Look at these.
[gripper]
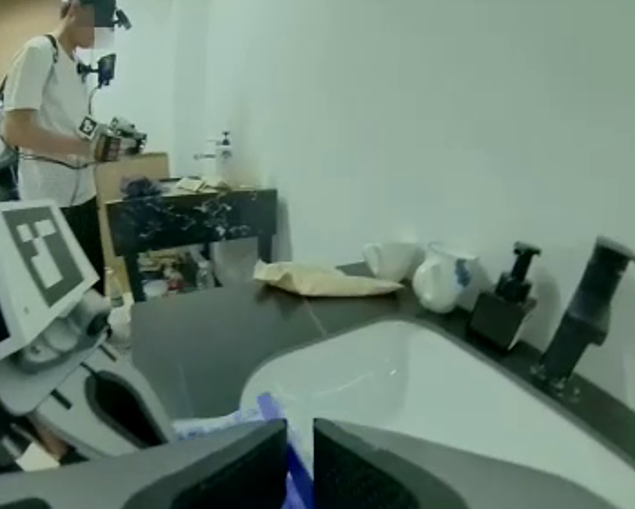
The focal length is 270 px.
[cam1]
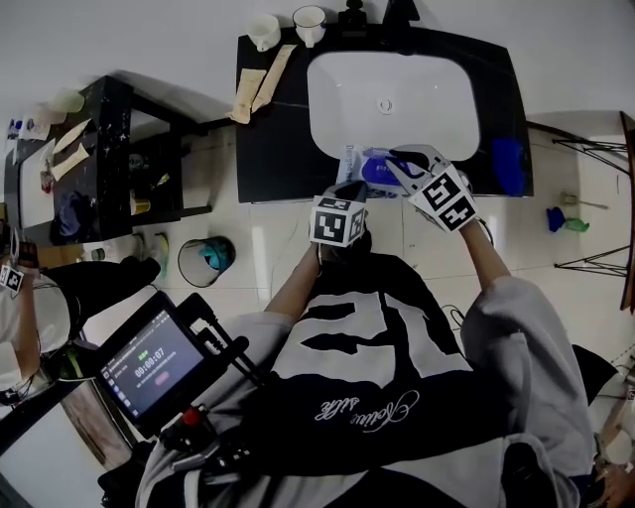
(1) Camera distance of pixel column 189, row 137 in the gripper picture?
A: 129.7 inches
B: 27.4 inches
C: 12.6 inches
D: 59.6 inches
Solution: D
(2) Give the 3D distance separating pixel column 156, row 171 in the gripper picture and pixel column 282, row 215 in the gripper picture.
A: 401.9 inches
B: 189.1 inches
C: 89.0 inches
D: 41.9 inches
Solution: D
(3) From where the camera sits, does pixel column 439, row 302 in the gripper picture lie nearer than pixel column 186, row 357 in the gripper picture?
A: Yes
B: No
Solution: B
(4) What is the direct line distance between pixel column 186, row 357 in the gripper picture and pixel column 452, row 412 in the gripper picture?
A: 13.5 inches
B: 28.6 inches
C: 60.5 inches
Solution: A
